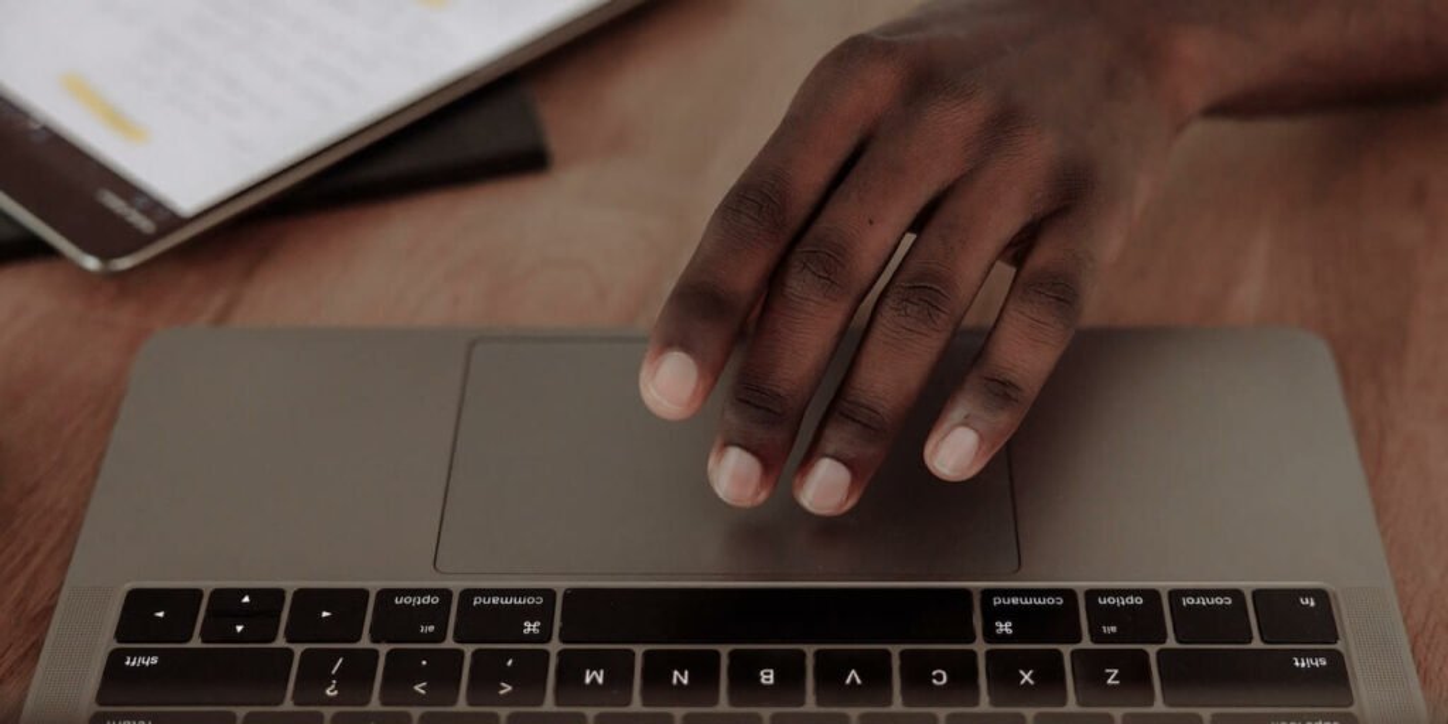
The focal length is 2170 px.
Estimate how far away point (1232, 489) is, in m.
0.512
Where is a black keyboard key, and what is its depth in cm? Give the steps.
Location: (767, 614)
Endpoints: (563, 614), (972, 617)
Size in the image = sqrt((972 - 563)^2 + (617 - 614)^2) = 409 px
Actual size ≈ 9.1 cm
Depth = focal length * actual size / size in the image = 2170 * 9.1 / 409 = 48.3 cm
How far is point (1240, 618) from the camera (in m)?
0.487
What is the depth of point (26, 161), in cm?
56.9
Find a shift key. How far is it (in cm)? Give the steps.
Location: (195, 676)
Endpoints: (101, 680), (290, 675)
Size in the image = sqrt((290 - 101)^2 + (680 - 675)^2) = 189 px
Actual size ≈ 4.2 cm
Depth = focal length * actual size / size in the image = 2170 * 4.2 / 189 = 48.2 cm
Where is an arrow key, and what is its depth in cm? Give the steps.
Location: (159, 615)
Endpoints: (116, 625), (200, 605)
Size in the image = sqrt((200 - 116)^2 + (625 - 605)^2) = 86 px
Actual size ≈ 1.9 cm
Depth = focal length * actual size / size in the image = 2170 * 1.9 / 86 = 47.9 cm
